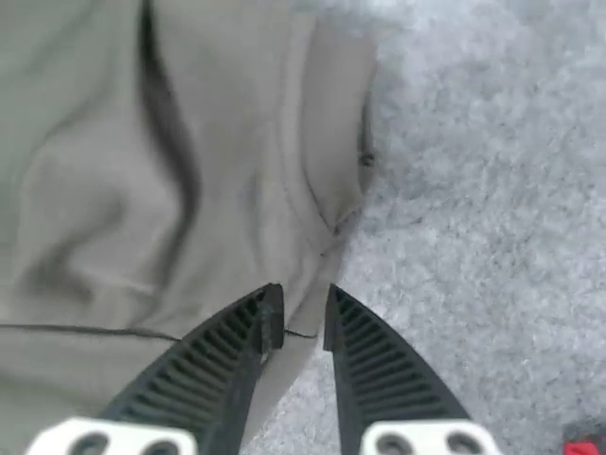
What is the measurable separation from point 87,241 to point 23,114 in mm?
49

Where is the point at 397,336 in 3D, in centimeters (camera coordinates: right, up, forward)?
(2.1, -2.7, 10.7)

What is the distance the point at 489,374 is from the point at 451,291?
4.5 cm

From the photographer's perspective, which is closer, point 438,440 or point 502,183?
point 438,440

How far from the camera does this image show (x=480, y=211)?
0.17 metres

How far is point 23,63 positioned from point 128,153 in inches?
1.93

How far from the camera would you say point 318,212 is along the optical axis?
0.505 feet

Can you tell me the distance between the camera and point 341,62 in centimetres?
14.0

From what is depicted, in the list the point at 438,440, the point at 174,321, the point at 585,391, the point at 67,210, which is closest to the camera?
the point at 438,440

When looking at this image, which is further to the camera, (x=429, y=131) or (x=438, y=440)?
(x=429, y=131)

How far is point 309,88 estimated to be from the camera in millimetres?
141

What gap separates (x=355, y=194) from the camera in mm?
154

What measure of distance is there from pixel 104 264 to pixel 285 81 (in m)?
0.09

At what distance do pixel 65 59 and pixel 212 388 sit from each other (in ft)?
0.41

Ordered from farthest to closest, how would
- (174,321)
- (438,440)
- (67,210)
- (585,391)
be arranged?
(585,391) → (174,321) → (67,210) → (438,440)

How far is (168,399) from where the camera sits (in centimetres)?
8.4

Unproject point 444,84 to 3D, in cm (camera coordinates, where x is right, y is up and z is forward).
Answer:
(4.9, 5.3, 15.9)

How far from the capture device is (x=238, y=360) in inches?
3.85

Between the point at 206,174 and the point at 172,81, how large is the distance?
0.110 ft

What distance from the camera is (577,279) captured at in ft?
0.59

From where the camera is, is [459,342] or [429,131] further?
[459,342]

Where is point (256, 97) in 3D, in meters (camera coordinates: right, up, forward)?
(-0.019, 0.044, 0.144)

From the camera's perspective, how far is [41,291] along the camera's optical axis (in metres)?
0.16
